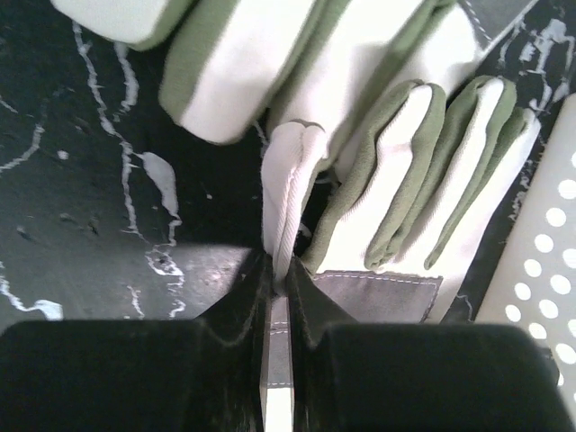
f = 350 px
Looking at this photo, what's the depth of the spot at pixel (345,129)? Answer: Estimated at 5.3 inches.
distance camera the spot at pixel (397,31) Answer: Close to 5.0 inches.
am i right that the spot at pixel (491,48) is further from camera than the spot at pixel (38,146)
Answer yes or no. Answer: yes
Not the pixel distance, the real one: how far is the spot at pixel (119,54) from the spot at pixel (38,146)? Answer: They're about 1.6 inches apart.
